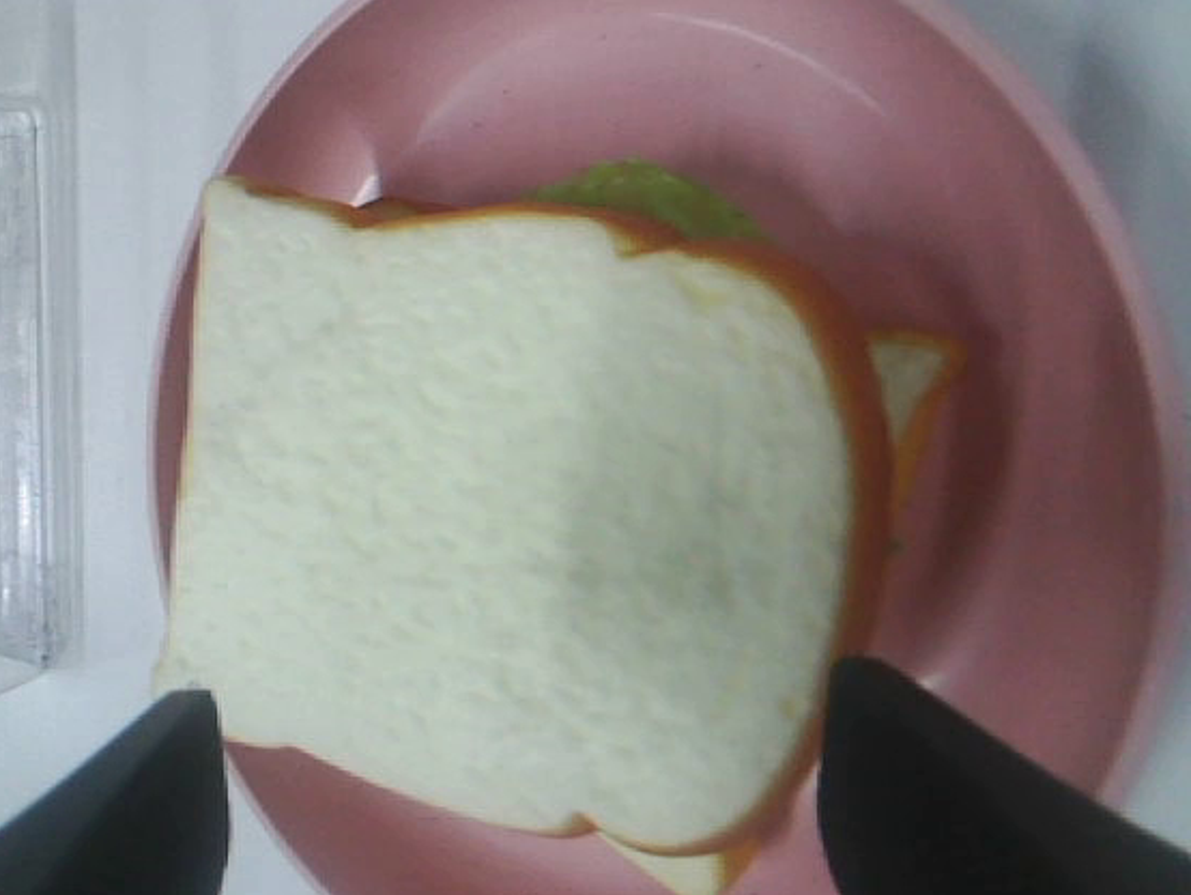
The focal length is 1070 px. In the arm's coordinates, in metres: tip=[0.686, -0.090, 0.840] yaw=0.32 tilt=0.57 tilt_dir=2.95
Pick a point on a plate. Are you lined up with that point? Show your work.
Plate: at (886, 147)
Going straight down, the gripper lands at: (644, 660)
Error right in the image ≈ 0.025 m
Error up in the image ≈ 0.079 m
Image right, in the arm's axes = (cos(yaw), sin(yaw)) = (cos(0.32), sin(0.32)) = (0.949, 0.315)
Image up, in the arm's axes = (-sin(yaw), cos(yaw)) = (-0.315, 0.949)
Move = error right × image right + error up × image up = 0.025 × (0.949, 0.315) + 0.079 × (-0.315, 0.949) = (-0.001, 0.083) m
New position = tip + move = (0.686, -0.090) + (-0.001, 0.083) = (0.685, -0.007) m
Distance to move = √((-0.001)² + 0.083²) = 0.083 m
Lined up (within 0.02 m)? 0.083 ≥ 0.02, so no
